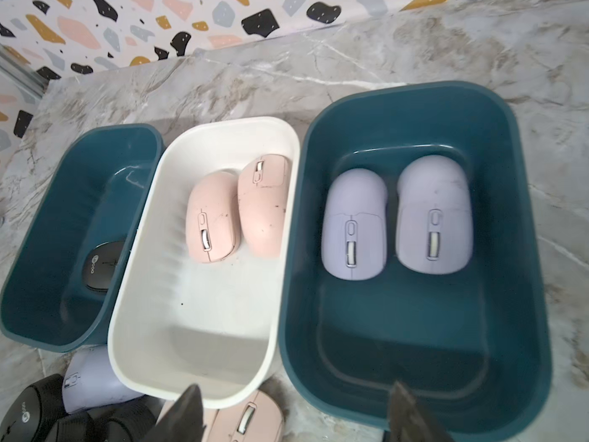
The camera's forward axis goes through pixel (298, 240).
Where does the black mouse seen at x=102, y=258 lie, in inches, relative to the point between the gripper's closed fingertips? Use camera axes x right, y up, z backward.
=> [-8.9, 1.2, -9.2]
